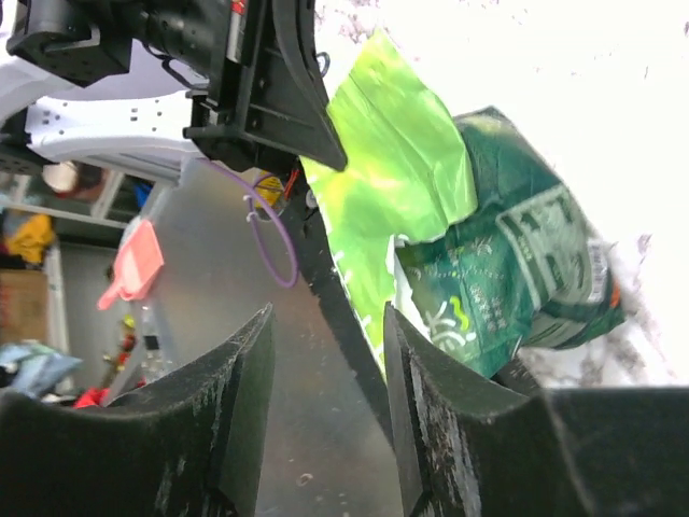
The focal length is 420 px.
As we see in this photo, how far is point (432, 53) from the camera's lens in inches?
17.32

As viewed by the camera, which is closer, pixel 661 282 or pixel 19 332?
pixel 661 282

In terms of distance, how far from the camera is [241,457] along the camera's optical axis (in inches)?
3.86

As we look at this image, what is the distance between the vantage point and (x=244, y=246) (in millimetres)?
633

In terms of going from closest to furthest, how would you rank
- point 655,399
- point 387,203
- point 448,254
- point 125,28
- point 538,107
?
point 655,399 → point 448,254 → point 387,203 → point 125,28 → point 538,107

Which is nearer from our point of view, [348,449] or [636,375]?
[636,375]

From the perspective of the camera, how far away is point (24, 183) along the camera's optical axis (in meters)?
2.20

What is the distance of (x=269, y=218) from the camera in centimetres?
59.7

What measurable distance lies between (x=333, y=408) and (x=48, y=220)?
2.59m

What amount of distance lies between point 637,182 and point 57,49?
43.4 cm

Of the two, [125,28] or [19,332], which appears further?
[19,332]

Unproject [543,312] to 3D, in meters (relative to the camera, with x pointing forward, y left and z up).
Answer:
(0.257, -0.119, -0.032)

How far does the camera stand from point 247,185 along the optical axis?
0.64 meters

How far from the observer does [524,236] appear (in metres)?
0.25

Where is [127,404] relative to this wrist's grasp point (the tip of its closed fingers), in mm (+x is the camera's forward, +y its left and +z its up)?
(-79, 31, -4)

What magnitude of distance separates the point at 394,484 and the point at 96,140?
19.25 inches

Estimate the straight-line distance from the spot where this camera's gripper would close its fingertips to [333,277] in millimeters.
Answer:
348

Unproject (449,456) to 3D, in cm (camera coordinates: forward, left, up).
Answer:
(5.9, -1.4, -2.7)

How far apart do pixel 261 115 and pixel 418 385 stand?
274 millimetres

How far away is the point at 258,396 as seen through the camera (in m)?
0.12

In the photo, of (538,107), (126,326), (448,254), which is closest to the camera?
(448,254)

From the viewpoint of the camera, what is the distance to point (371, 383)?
43.8cm

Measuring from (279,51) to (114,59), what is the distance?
140mm

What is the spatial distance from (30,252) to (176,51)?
2.60m

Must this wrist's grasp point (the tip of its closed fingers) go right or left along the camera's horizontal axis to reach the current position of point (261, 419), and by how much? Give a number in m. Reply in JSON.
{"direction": "left", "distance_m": 0.018}

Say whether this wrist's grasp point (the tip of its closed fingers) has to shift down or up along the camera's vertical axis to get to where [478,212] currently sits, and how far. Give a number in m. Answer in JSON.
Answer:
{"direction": "up", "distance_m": 0.049}

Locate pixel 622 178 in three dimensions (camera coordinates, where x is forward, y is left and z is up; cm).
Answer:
(30.7, -20.2, 6.0)
